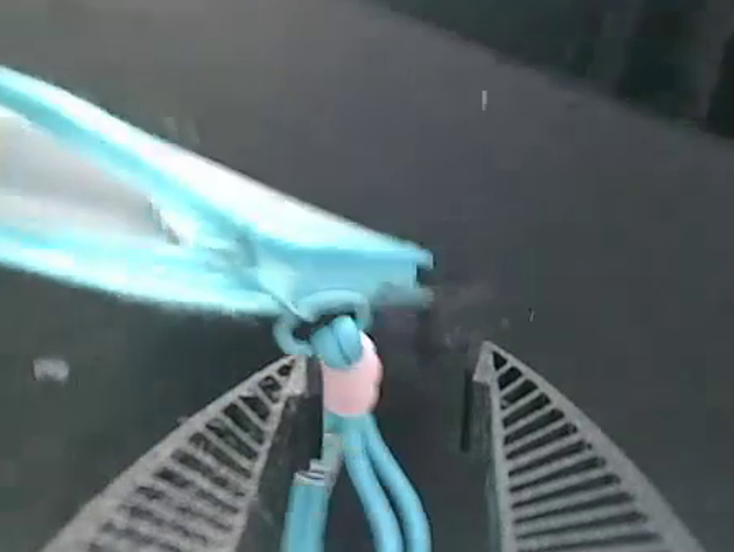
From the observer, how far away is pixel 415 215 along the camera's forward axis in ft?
1.208

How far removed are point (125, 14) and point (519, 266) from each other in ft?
1.019

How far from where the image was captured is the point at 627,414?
30.0cm

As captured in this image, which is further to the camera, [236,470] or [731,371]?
[731,371]

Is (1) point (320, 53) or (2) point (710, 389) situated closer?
(2) point (710, 389)

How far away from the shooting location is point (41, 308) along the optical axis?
0.333 metres

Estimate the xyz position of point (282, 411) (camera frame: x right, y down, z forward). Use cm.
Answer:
(-1.3, 2.1, 11.6)

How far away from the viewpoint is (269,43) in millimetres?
460

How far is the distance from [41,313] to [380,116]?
0.203m

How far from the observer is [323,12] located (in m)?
0.484

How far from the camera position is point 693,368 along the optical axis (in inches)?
12.32

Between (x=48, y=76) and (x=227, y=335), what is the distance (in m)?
0.221

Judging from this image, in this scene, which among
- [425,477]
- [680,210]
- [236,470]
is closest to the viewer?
[236,470]

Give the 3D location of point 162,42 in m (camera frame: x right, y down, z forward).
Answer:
(-0.127, -0.145, 0.460)

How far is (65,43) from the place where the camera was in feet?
1.502

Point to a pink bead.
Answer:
(348, 384)

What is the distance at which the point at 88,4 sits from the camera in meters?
0.487

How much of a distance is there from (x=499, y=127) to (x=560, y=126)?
0.034 m
